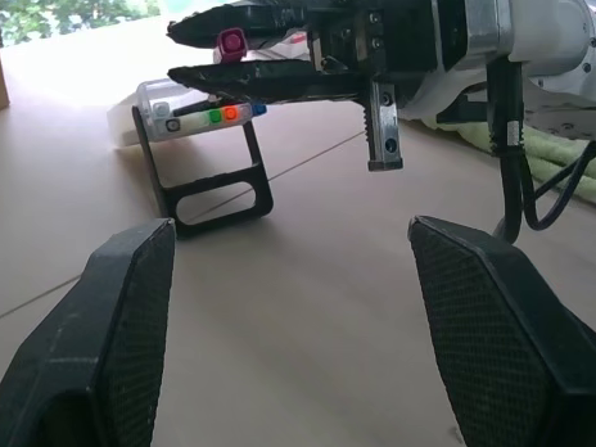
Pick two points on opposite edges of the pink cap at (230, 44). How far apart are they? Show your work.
True size ≈ 1.4 cm
Edge pixels: (228, 28), (234, 61)
Apparent size = √((234 - 228)² + (61 - 28)²) = 34 px
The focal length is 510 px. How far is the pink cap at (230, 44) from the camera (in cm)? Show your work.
Distance = focal length × true size / apparent size = 510 × 1.4 / 34 = 21.0 cm
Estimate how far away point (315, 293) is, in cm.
29.1
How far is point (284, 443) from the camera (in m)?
0.21
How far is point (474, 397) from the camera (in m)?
0.07
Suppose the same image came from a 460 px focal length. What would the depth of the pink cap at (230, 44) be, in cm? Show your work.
Distance = focal length × true size / apparent size = 460 × 1.4 / 34 = 18.9 cm
